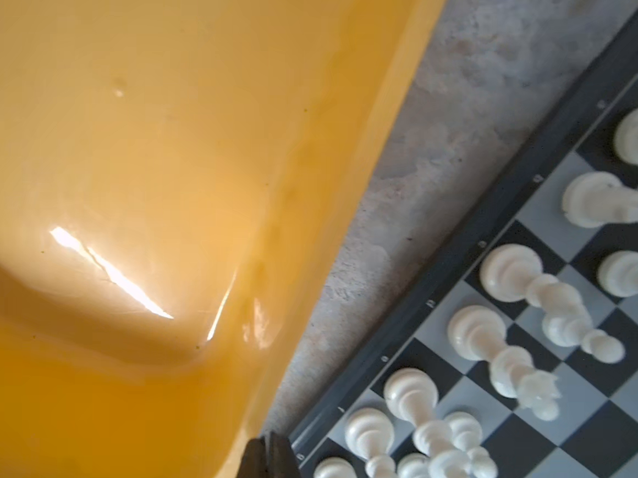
> What is the distance between the camera and the yellow tray at (x=129, y=35), in centimeters?
Roughly 12.7 cm from the viewpoint.
> Work out how far pixel (x=620, y=387) is from the yellow tray at (x=129, y=35). In centimeters, please.
About 23.2 cm.
> Depth estimate for pixel (x=271, y=68), please. In centimeters, please.
The depth is 13.7 cm.
> From the camera's point of view, is pixel (x=110, y=394) or pixel (x=620, y=387) farther away?
Pixel (x=620, y=387) is further.
